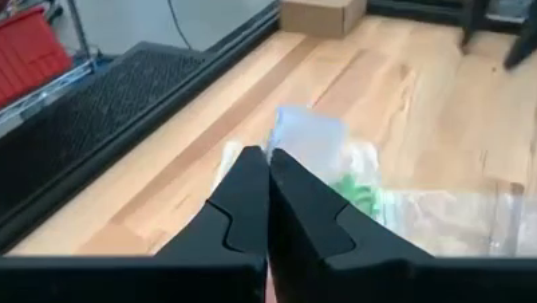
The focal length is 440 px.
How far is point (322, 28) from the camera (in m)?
0.661
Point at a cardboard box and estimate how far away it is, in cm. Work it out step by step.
Position in the image: (323, 6)
Endpoints: (280, 7), (363, 11)
Size in the image = sqrt((363 - 280)^2 + (11 - 7)^2) = 83 px
Actual size ≈ 13.2 cm
Distance = focal length * actual size / size in the image = 440 * 13.2 / 83 = 70.0 cm
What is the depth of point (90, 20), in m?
2.865
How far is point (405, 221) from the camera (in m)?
0.361
